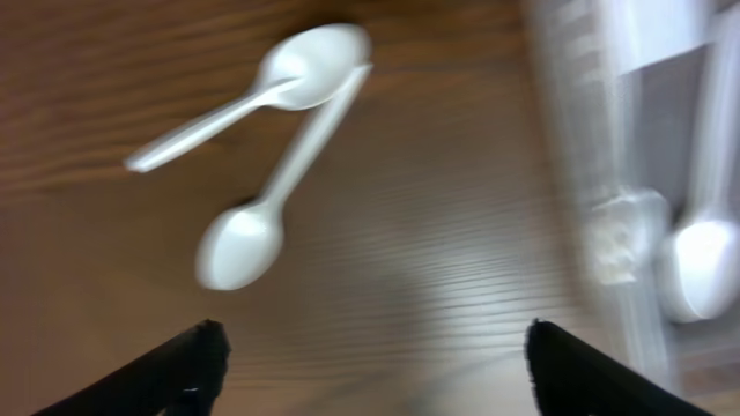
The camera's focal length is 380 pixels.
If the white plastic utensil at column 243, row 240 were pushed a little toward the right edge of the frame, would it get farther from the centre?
no
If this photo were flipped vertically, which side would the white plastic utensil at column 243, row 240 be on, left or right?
left
